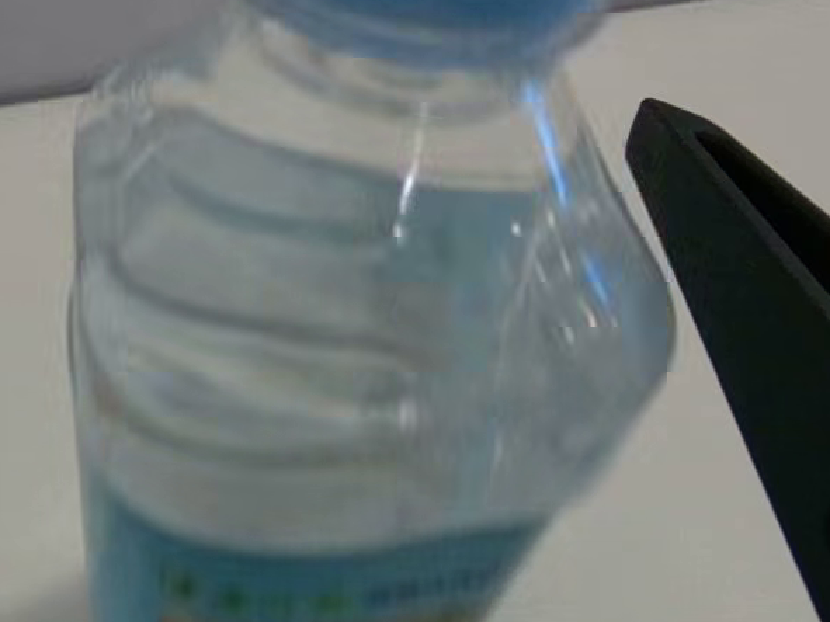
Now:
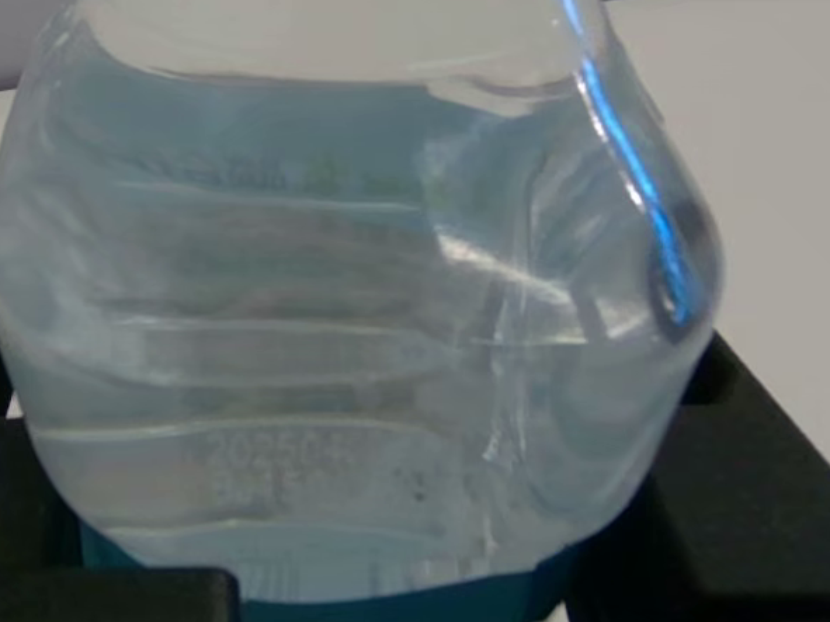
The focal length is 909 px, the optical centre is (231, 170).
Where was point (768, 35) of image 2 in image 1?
[730, 51]
